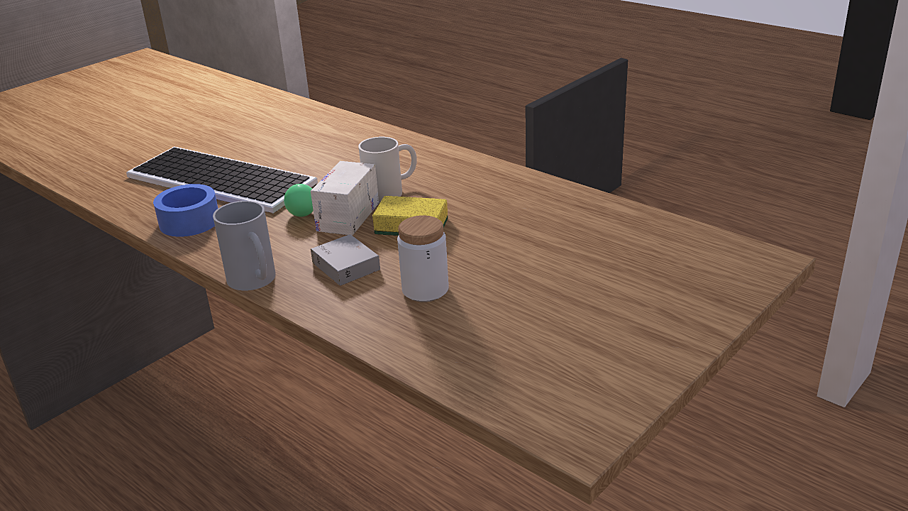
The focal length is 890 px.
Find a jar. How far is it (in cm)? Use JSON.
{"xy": [423, 258], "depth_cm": 125.9}
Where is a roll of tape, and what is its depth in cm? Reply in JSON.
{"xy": [187, 216], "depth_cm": 149.2}
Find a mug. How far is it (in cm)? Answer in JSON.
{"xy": [386, 163], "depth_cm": 154.7}
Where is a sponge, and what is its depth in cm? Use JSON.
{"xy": [405, 209], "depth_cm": 147.5}
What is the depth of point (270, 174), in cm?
166.3
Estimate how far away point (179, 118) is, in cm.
197.6
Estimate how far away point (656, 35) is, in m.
5.356
